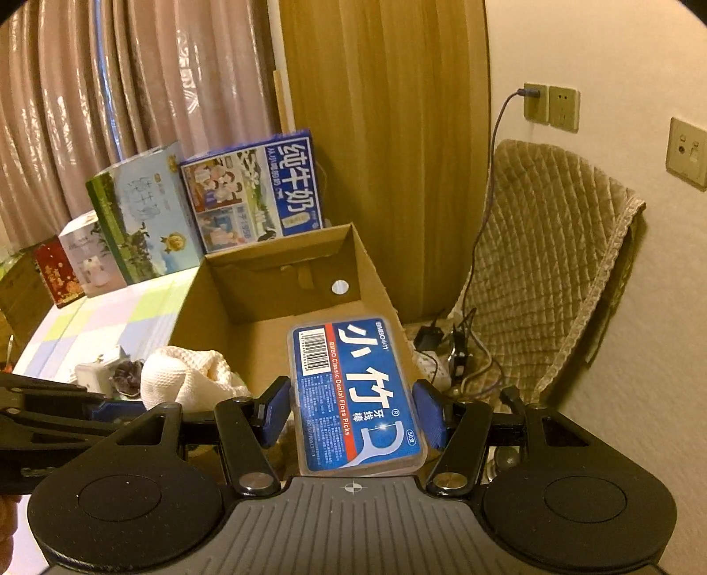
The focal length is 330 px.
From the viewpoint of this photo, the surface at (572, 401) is 65.1 cm away.
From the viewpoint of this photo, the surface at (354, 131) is 68.6 cm away.
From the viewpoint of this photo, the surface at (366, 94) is 63.9 cm away.
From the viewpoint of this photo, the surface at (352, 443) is 11.4 cm away.
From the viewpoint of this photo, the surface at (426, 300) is 102.8 cm away.
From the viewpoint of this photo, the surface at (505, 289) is 73.6 cm away.
